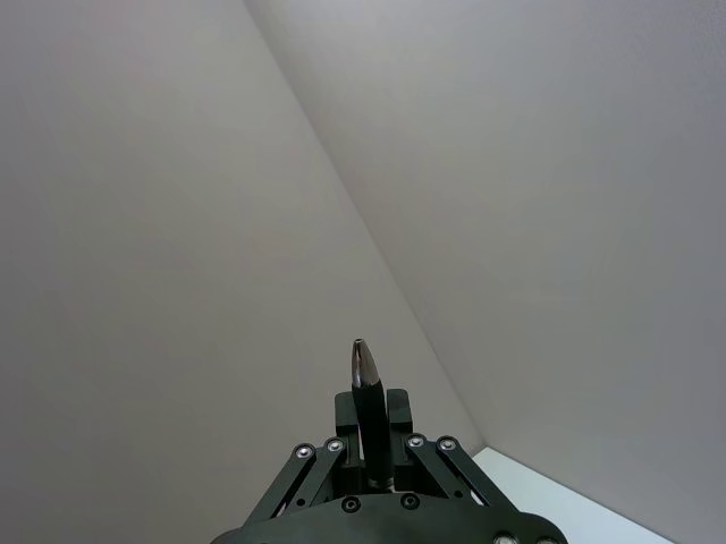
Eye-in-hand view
(1) Of the black pen at (364, 397) and the point at (489, 127), is the latter farther from the camera?
A: Yes
B: No
Solution: A
(2) I need to know which is nearer the camera, the point at (579, 166) or the point at (277, 129).
A: the point at (579, 166)
B: the point at (277, 129)
Solution: A
(3) I'd like the distance from the camera to the point at (349, 460).
A: 0.13 m
B: 0.07 m
C: 0.04 m
D: 0.02 m
Solution: A
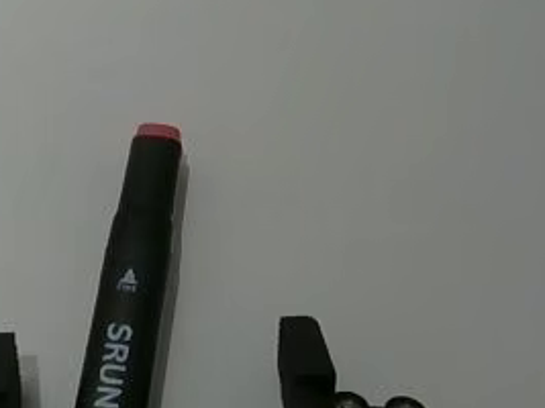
(4) Of the white table at (503, 43) and the point at (415, 376), is the latter farther from the camera?
A: Yes
B: No
Solution: B
(5) I'd like the distance from the camera to the point at (270, 119).
A: 0.23 m
B: 0.05 m
C: 0.09 m
D: 0.14 m
Solution: A
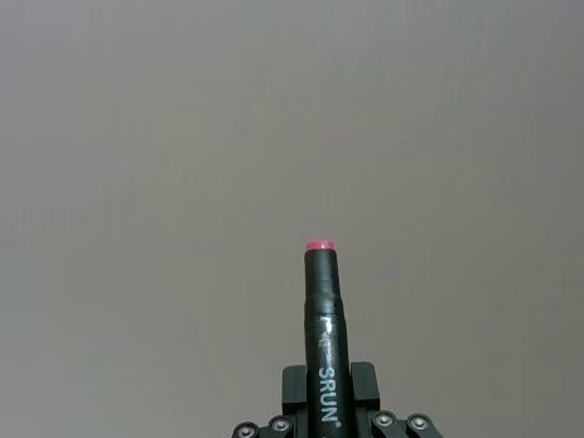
(6) Of the point at (286, 319) and the black barrel at (323, 322), is the latter farther from the camera?
A: Yes
B: No
Solution: B
(7) I'd like the distance from the camera to the point at (573, 309).
A: 0.56 m
B: 0.26 m
Solution: B
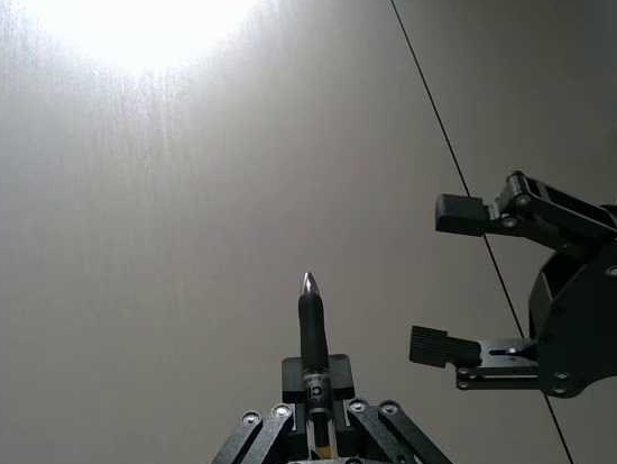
(8) Of the black pen at (314, 335) and the point at (614, 116), is the latter farther from the camera?
A: No
B: Yes
Solution: B
(9) I'd like the distance from the camera to the point at (343, 26).
A: 0.31 m
B: 0.15 m
C: 0.64 m
D: 0.07 m
Solution: C
